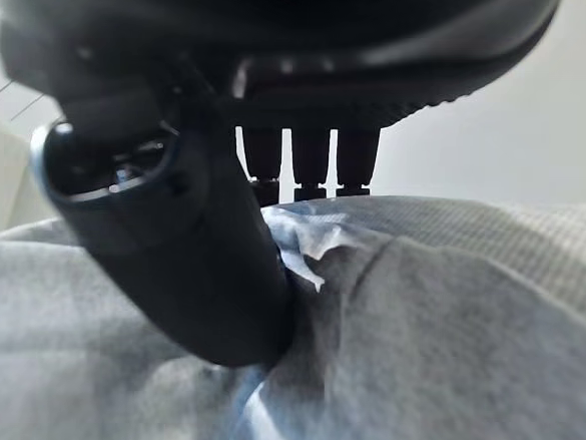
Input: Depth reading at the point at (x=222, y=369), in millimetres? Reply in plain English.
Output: Roughly 93 millimeters.
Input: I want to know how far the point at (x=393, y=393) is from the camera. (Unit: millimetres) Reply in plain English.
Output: 60 millimeters from the camera.
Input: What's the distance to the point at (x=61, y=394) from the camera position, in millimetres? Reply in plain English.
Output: 87 millimeters from the camera.
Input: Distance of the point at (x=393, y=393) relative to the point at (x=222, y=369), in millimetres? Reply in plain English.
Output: 54 millimeters or so.
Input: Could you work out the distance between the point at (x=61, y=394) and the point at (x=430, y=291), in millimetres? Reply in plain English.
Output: About 107 millimeters.
